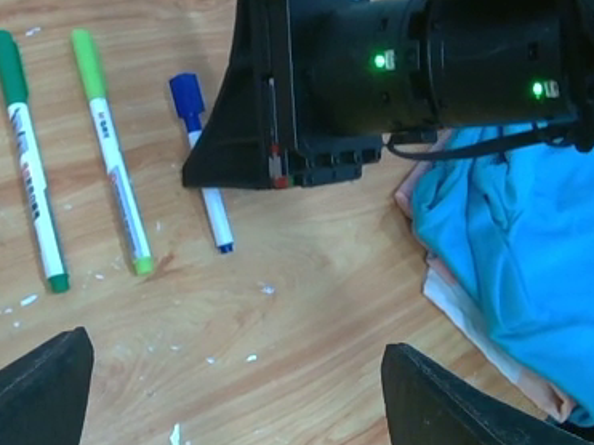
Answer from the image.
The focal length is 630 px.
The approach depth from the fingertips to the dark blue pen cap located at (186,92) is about 230mm.
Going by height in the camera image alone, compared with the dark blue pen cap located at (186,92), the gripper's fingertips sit lower.
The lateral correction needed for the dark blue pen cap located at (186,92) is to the left.
